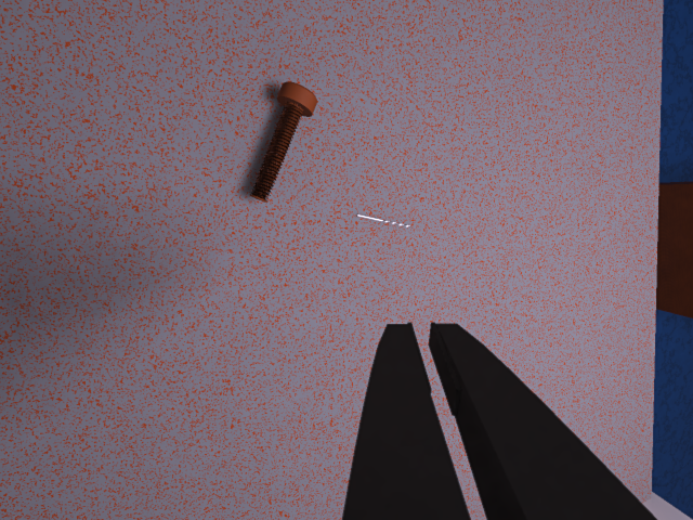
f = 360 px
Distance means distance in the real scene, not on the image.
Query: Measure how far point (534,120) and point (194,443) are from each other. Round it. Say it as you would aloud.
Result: Forty-six centimetres.
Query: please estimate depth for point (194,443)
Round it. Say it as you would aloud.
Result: Thirty-two centimetres.
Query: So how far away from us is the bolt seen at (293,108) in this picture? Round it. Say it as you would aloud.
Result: Twenty-eight centimetres.
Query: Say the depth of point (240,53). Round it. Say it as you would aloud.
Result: Twenty-eight centimetres.
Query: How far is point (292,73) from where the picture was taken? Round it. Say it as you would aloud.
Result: Thirty centimetres.
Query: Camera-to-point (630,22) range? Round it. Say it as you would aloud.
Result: Forty centimetres.
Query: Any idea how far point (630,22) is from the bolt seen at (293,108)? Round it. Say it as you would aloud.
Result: Forty centimetres.
